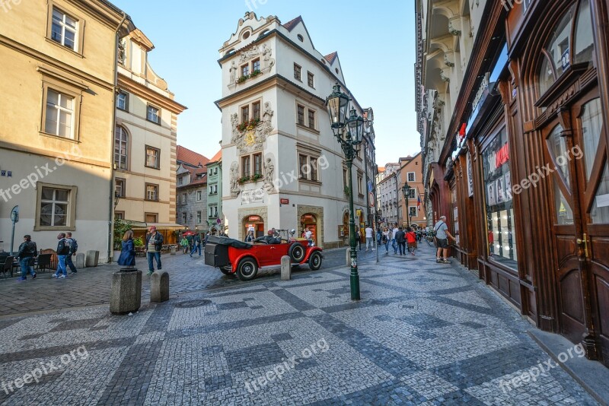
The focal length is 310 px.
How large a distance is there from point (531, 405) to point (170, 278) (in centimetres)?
1070

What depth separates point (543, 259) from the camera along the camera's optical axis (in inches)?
171

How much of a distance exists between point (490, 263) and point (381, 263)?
678 centimetres

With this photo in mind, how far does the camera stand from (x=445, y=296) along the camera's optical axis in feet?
22.7

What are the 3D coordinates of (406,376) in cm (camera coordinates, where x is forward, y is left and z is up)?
(333, -110, -187)

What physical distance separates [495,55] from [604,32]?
3475mm

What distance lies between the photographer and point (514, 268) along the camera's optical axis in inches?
227

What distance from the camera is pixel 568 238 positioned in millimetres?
3869

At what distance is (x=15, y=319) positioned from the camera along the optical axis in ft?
19.3

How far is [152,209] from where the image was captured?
89.4 feet

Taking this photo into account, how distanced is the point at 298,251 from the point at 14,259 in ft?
33.5

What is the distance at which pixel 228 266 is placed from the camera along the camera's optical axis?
34.0ft

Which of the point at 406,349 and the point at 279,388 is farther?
the point at 406,349

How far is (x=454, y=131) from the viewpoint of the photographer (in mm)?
10539

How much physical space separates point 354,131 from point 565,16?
4482mm

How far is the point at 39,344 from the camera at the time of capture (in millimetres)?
4520

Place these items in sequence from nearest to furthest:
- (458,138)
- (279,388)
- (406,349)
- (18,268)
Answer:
(279,388) → (406,349) → (458,138) → (18,268)

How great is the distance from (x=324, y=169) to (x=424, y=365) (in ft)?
73.0

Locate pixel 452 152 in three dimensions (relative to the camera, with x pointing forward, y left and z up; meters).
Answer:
(11.38, -5.43, 1.86)

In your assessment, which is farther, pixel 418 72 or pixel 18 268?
pixel 418 72

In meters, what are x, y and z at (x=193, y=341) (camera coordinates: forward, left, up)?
(4.53, 1.62, -2.03)

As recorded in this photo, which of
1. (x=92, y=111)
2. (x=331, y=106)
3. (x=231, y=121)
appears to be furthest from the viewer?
(x=231, y=121)

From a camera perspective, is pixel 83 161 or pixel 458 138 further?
pixel 83 161
